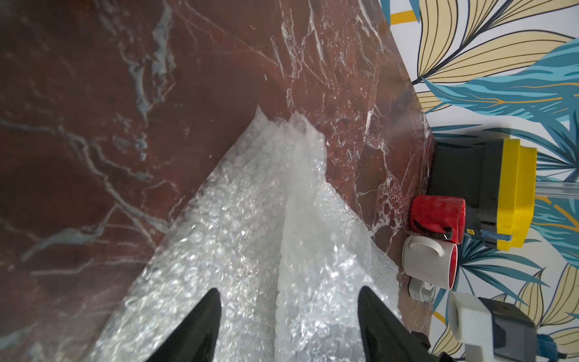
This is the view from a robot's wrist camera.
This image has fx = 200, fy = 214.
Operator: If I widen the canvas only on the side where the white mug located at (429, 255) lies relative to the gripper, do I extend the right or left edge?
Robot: right
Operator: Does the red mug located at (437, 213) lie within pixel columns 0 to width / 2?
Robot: no
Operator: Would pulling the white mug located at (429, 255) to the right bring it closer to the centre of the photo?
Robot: no
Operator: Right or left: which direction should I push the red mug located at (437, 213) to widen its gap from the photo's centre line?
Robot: right
